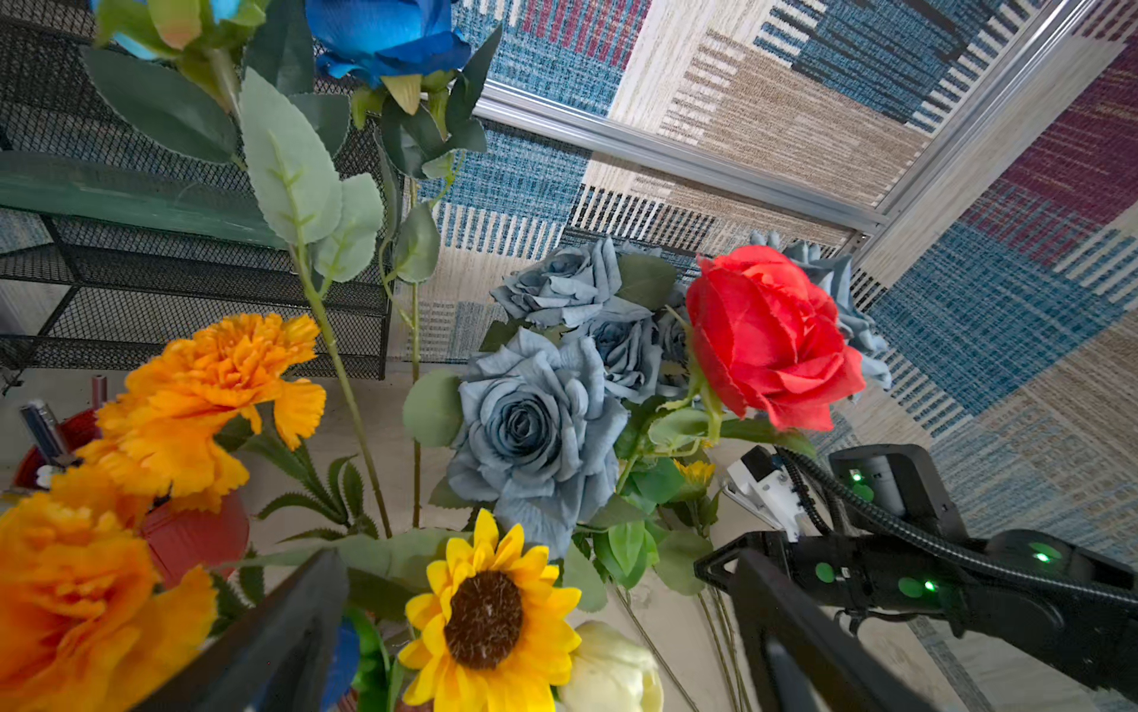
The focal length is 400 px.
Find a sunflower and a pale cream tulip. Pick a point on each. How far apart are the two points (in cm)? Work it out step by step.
Sunflower: pixel (493, 615), depth: about 16.0 cm
Pale cream tulip: pixel (609, 671), depth: about 16.0 cm
Offset in the image plane: about 5.1 cm
Depth offset = 16.0 - 16.0 = 0.0 cm
Straight-line distance = sqrt(offset in the image plane^2 + depth offset^2) = sqrt(5.1^2 + 0.0^2) = 5.1 cm
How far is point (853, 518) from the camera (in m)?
0.356
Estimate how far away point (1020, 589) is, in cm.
28.1
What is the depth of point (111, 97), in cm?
12.8
